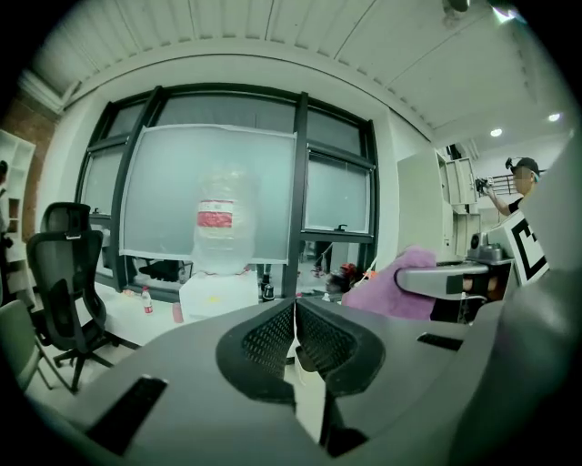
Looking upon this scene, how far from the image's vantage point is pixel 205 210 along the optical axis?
44.2cm

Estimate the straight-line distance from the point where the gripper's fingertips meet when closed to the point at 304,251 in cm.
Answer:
136.3

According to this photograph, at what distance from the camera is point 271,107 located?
45.82 inches

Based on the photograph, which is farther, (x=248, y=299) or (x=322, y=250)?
(x=322, y=250)

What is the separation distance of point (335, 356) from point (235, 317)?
0.213 feet

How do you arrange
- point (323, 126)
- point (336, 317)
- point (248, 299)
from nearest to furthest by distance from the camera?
point (336, 317) < point (248, 299) < point (323, 126)

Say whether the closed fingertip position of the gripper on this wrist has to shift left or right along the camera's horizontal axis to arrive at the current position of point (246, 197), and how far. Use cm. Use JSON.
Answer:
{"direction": "left", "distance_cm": 18.0}

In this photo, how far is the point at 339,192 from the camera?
1.300 m

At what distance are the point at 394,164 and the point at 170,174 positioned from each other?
2.110 metres

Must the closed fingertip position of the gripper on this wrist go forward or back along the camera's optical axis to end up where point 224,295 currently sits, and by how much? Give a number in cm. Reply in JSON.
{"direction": "forward", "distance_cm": 31.8}

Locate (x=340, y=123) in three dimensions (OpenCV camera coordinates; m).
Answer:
(0.585, -1.317, 1.360)

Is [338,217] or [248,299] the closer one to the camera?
[248,299]

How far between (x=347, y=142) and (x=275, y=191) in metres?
1.087

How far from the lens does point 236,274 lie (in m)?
0.544

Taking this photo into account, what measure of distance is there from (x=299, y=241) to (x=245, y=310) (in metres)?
1.053

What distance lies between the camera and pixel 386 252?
3.996 feet

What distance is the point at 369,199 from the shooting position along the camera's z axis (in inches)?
54.26

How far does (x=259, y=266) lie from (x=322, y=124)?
5.437 ft

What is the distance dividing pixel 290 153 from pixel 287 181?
28.4cm

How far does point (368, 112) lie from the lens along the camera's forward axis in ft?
3.997

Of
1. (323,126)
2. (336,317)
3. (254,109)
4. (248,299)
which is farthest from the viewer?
(323,126)

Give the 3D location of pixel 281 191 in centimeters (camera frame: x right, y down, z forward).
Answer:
(-9.3, -35.2, 116.7)

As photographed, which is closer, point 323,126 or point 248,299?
point 248,299

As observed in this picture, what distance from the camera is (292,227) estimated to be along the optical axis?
3.669ft

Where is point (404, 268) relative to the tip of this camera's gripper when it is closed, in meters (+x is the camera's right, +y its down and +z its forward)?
(0.123, -0.011, 0.023)

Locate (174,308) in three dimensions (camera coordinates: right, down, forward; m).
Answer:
(-0.801, 0.524, 0.690)

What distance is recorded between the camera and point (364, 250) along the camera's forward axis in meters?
1.475
